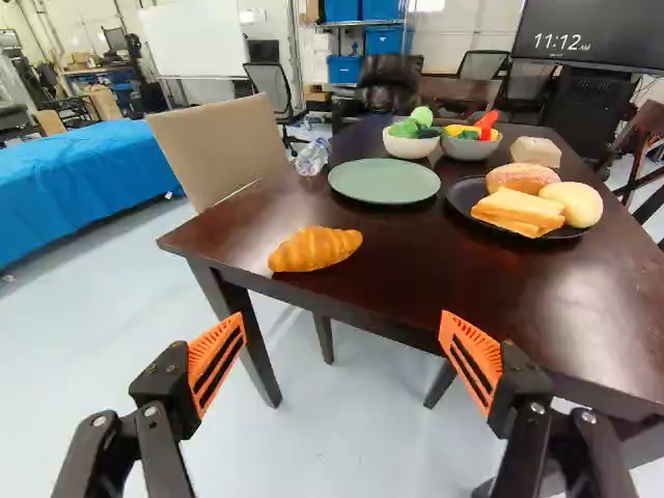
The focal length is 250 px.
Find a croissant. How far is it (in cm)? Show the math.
Location: (315, 249)
Edges: (274, 249), (357, 249)
Apparent size = 357 - 274 = 83 px
Physical size ≈ 11.9 cm
Distance = focal length * physical size / apparent size = 250 * 11.9 / 83 = 35.8 cm
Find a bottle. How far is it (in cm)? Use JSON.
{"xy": [311, 158], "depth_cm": 59.6}
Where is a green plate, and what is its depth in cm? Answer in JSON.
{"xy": [384, 180], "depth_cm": 59.8}
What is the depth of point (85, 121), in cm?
435.0
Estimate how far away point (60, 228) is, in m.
1.377
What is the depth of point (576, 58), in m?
2.213
